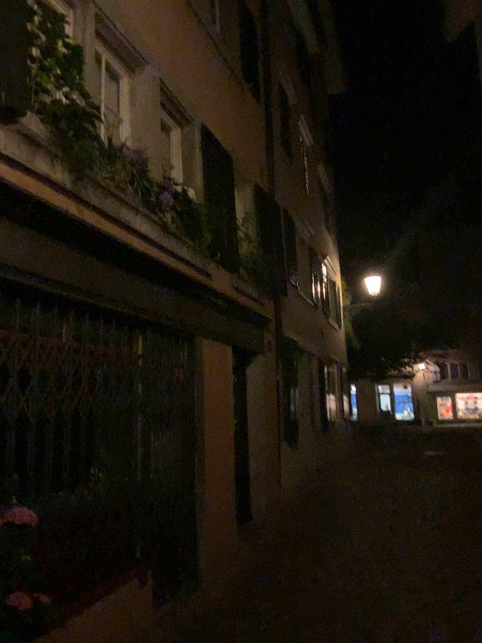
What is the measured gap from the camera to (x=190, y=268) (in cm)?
457

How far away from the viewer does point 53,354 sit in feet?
10.1

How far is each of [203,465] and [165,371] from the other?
3.36 ft

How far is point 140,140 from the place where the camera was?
181 inches

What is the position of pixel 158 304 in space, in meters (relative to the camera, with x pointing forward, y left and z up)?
(4.17, 0.64, 0.08)

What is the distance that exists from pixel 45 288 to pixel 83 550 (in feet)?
5.15

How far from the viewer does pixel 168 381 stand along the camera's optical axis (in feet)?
14.8

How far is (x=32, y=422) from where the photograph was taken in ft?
9.47

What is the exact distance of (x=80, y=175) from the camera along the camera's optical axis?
3318mm

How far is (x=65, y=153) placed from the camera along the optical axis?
3.19 m

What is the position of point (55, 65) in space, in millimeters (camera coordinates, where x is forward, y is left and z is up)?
(3191, 1102, 1485)

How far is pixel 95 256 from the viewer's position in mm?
3432

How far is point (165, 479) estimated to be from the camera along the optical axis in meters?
4.30

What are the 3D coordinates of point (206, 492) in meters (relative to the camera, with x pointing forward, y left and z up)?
(4.87, 0.31, -1.62)

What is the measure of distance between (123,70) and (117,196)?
142 centimetres
